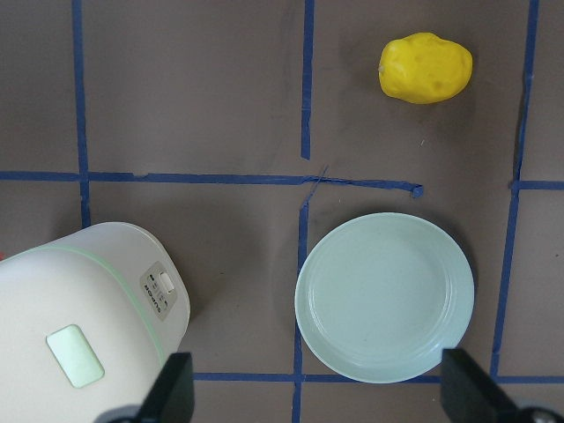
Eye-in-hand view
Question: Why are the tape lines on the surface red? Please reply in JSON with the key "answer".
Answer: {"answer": "The tape lines aren't red; they are blue."}

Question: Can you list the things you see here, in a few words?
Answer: White rounded appliance, round pale dish, yellow lumpy object, blue tape, dark gripper fingers

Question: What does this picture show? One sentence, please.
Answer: A gripper's camera looks down on a grey-brown surface marked with blue tape lines, where a white rounded appliance, a pale round dish and a lumpy yellow object are sitting.

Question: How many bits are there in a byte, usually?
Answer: Eight bits

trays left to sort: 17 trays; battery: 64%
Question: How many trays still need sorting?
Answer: There are 17 trays left to sort.

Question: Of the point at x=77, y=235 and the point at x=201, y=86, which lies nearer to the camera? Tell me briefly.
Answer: Looks like the point at x=77, y=235.

